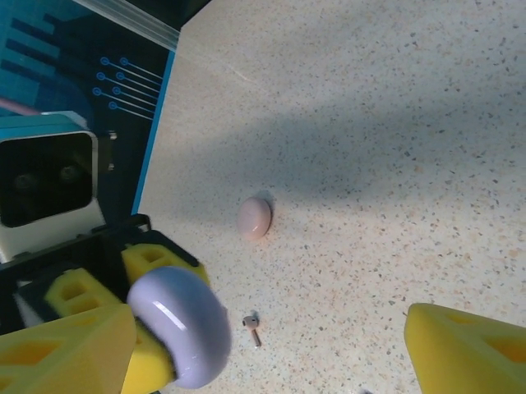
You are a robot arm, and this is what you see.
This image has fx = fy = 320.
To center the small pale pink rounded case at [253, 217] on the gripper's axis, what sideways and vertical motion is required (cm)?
Aligning the claw with the small pale pink rounded case at [253, 217] in the gripper frame takes 1.4 centimeters to the left and 10.1 centimeters down.
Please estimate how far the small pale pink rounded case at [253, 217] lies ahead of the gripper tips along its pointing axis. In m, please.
Roughly 0.240 meters ahead of the tips.
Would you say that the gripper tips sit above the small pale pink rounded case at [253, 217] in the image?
No.
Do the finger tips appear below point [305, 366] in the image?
No.
